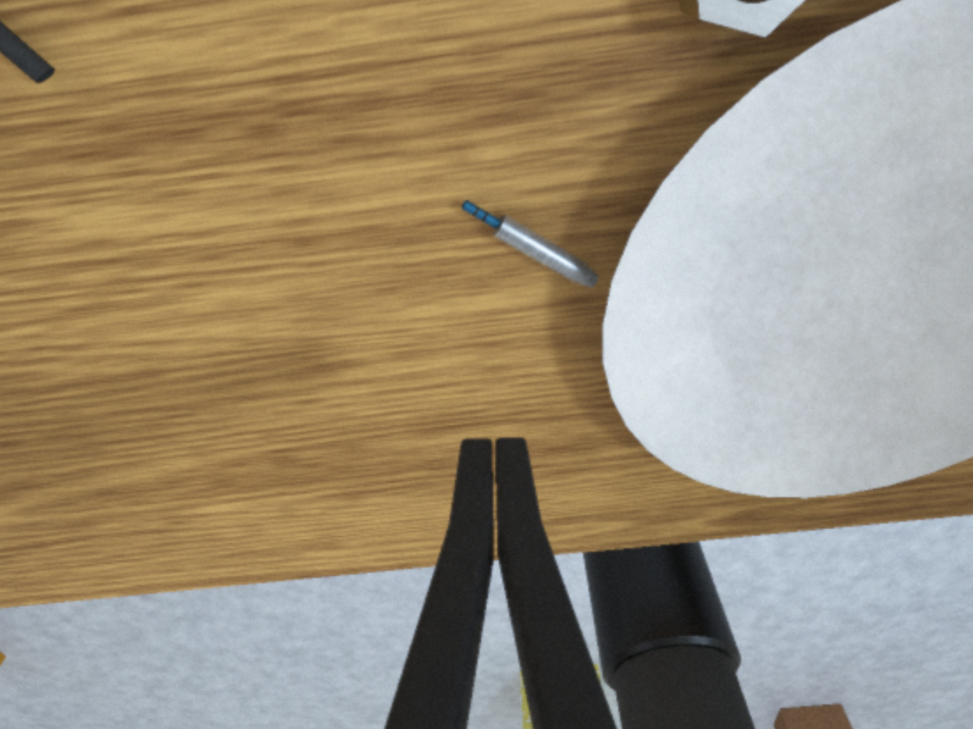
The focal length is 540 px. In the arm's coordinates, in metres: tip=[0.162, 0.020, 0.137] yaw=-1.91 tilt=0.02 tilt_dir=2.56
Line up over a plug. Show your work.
Plug: at (536, 246)
Where the gripper would land: (491, 312)
Gap right in the image: about 0.016 m
Gap up in the image: about 0.032 m
Image right, in the arm's axes = (cos(yaw), sin(yaw)) = (cos(-1.91), sin(-1.91)) = (-0.333, -0.943)
Image up, in the arm's axes = (-sin(yaw), cos(yaw)) = (0.943, -0.333)
Move = gap right * image right + gap up * image up = 0.016 * (-0.333, -0.943) + 0.032 * (0.943, -0.333) = (0.025, -0.026) m
Goal = tip + move = (0.162, 0.020) + (0.025, -0.026) = (0.187, -0.006) m
Distance to move = sqrt(0.025^2 + (-0.026)^2) = 0.036 m
Lined up before the move (within 0.02 m)? 0.036 >= 0.02, so no
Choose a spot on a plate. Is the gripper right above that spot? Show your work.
Plate: at (861, 255)
Where the gripper would land: (491, 312)
Gap right in the image: about 0.134 m
Gap up in the image: about 0.024 m
Image right, in the arm's axes = (cos(yaw), sin(yaw)) = (cos(-1.91), sin(-1.91)) = (-0.333, -0.943)
Image up, in the arm's axes = (-sin(yaw), cos(yaw)) = (0.943, -0.333)
Move = gap right * image right + gap up * image up = 0.134 * (-0.333, -0.943) + 0.024 * (0.943, -0.333) = (-0.022, -0.134) m
Goal = tip + move = (0.162, 0.020) + (-0.022, -0.134) = (0.140, -0.114) m
Distance to move = sqrt((-0.022)^2 + (-0.134)^2) = 0.136 m
Lined up (within 0.02 m)? 0.136 >= 0.02, so no
